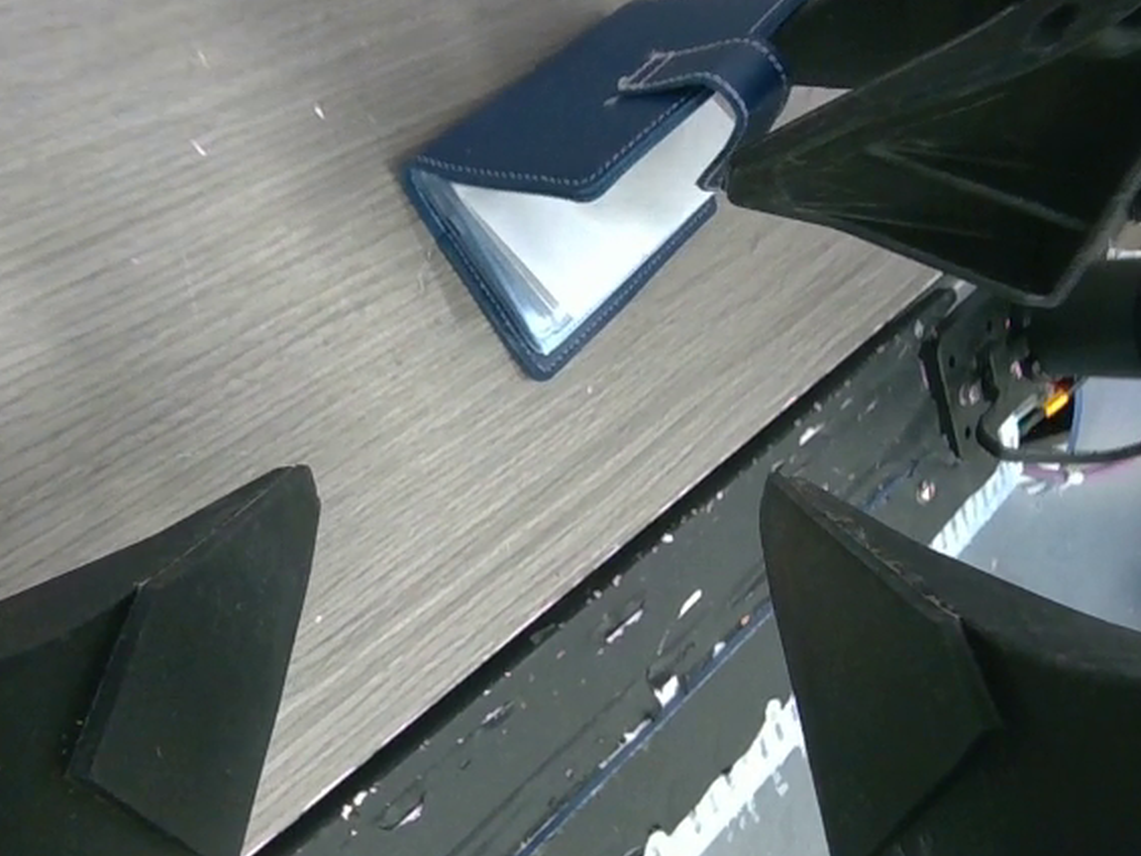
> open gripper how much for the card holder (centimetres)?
6.8
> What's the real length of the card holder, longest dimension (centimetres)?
10.7
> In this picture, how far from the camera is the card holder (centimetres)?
20.9
